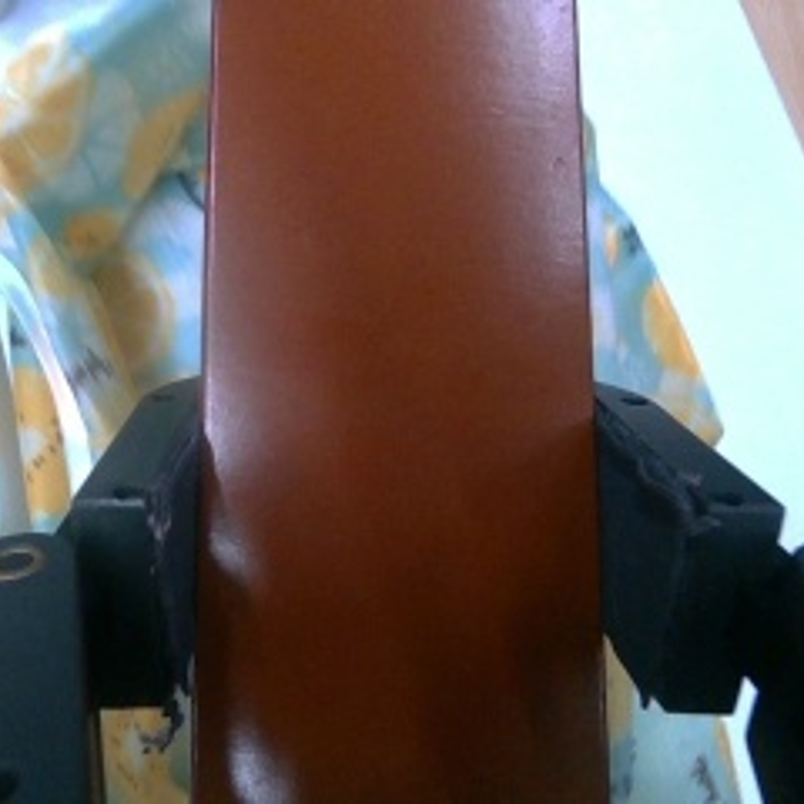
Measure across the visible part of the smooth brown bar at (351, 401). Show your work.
True span ≈ 4.1 cm
Edges: (209, 401), (591, 401)
Span in the image = 591 - 209 = 382 px
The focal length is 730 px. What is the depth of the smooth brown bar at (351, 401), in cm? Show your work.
Depth = focal length * true span / span in the image = 730 * 4.1 / 382 = 7.8 cm
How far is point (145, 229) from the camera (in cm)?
24.6
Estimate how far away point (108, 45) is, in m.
0.182
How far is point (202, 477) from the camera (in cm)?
7.7
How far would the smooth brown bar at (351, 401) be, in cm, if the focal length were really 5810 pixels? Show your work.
Depth = focal length * true span / span in the image = 5810 * 4.1 / 382 = 62.4 cm
